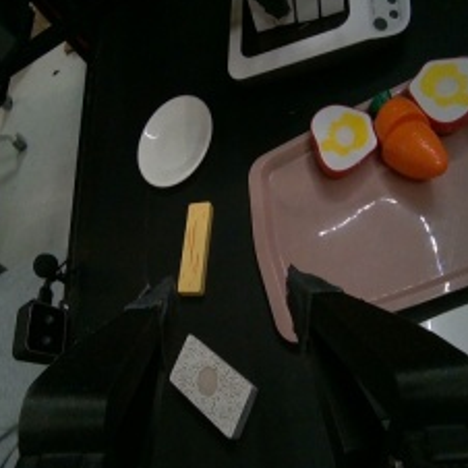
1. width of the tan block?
It's about 2.8 cm across.
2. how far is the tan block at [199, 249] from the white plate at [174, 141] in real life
Roughly 13.1 cm.
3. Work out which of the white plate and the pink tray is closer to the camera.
I'd say the pink tray.
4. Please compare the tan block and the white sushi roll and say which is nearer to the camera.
It looks like the white sushi roll is nearer.
